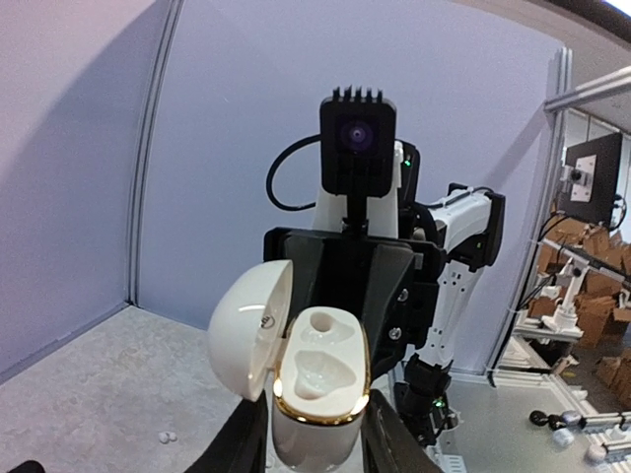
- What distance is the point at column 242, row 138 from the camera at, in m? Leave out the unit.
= 0.776
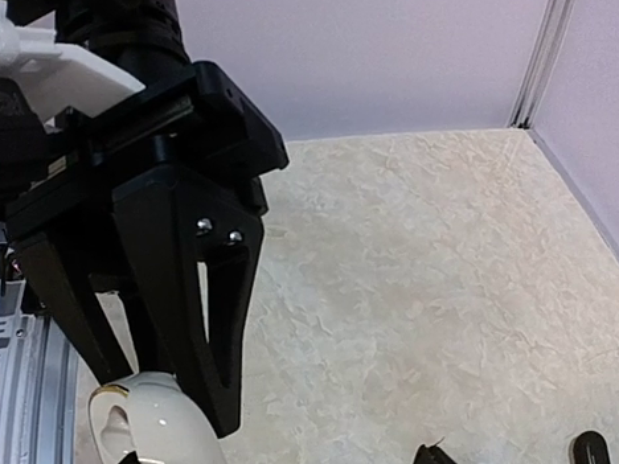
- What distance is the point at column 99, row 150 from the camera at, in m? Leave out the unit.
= 0.120
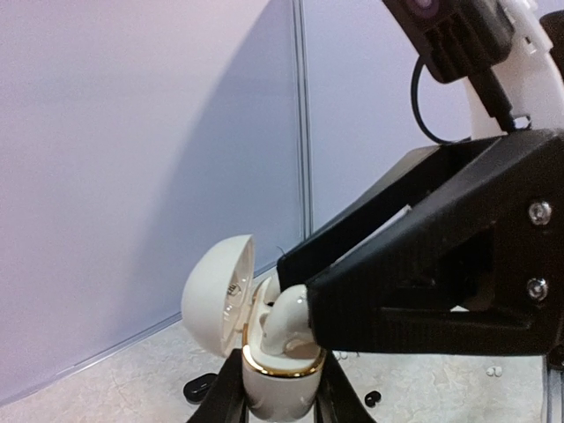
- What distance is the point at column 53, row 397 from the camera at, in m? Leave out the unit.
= 0.346
